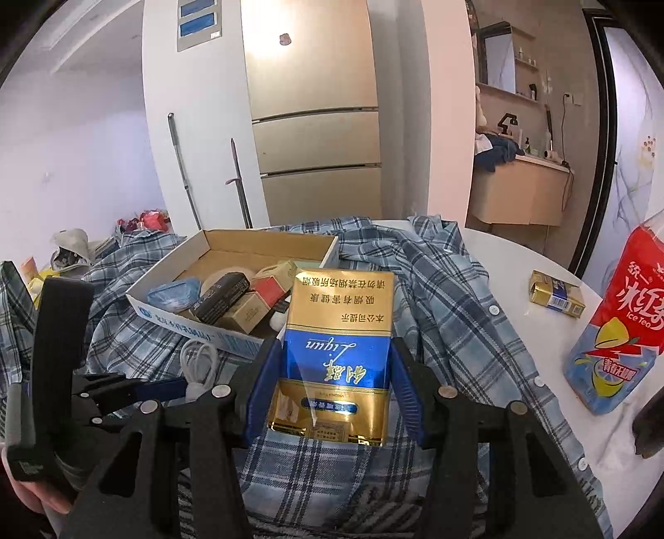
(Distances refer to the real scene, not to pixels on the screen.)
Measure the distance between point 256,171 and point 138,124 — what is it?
8.203 ft

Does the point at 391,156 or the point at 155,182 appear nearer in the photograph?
the point at 391,156

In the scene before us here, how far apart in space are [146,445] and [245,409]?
35 millimetres

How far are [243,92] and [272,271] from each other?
1.505 metres

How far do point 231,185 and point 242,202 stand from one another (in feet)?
1.246

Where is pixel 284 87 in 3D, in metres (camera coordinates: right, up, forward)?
(-0.186, 0.755, 0.796)

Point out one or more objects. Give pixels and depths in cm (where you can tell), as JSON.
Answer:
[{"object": "bottle", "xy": [613, 327]}, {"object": "gold-and-blue cigarette pack", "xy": [338, 356], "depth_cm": 11.1}]

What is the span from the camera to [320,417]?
102 mm

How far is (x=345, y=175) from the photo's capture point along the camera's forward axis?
1013mm

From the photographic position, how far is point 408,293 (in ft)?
0.883

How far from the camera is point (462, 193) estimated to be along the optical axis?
3.695ft

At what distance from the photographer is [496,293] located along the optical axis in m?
0.278

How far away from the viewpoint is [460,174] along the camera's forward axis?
1.070m

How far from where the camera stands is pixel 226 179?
149.6 centimetres

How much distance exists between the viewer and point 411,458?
0.454 feet

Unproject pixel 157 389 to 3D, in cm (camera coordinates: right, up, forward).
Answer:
(-14.1, -9.2, 15.7)

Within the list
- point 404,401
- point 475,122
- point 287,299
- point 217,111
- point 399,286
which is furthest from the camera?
point 217,111

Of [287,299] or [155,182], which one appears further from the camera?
[155,182]
